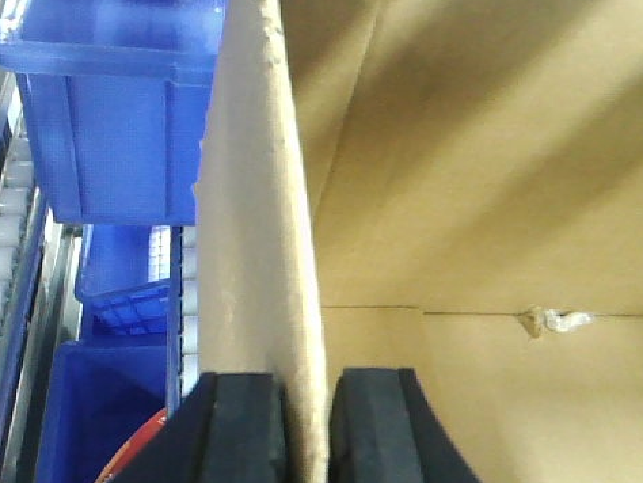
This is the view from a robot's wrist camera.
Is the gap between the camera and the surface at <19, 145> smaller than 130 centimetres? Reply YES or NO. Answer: YES
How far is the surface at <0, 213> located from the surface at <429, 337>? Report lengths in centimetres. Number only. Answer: 38.9
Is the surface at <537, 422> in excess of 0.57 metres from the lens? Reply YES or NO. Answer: NO
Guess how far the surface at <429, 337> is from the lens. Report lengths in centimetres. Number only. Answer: 40.8
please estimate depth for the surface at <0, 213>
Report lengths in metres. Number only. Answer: 0.574
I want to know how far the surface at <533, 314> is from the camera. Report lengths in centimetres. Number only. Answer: 42.2
